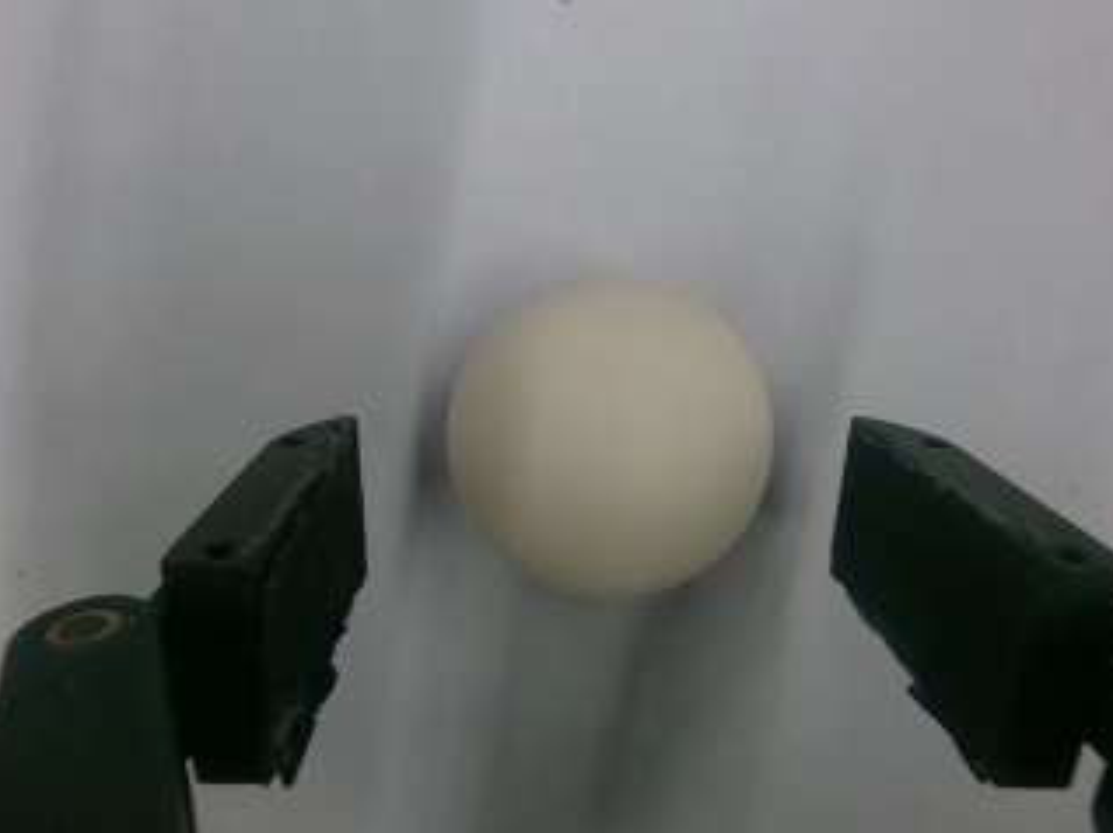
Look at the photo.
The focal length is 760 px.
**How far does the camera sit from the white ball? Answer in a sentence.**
The depth of the white ball is 0.077 m.

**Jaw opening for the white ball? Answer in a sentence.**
The width across the white ball works out to 0.037 m.

